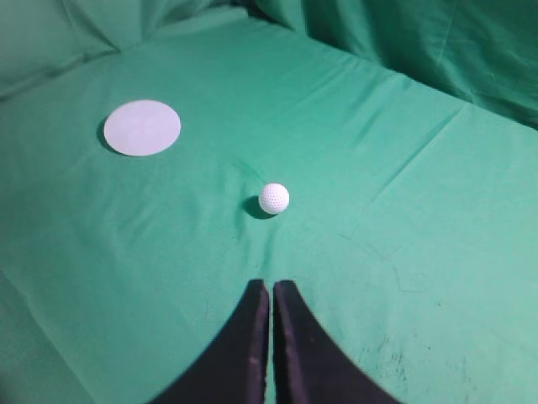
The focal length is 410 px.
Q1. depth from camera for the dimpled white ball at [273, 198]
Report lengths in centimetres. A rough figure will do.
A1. 52 cm

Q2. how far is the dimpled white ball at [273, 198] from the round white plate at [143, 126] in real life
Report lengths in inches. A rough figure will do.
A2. 11 in

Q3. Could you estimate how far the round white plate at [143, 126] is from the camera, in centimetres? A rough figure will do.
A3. 67 cm

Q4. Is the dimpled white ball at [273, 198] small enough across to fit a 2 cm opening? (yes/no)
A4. no

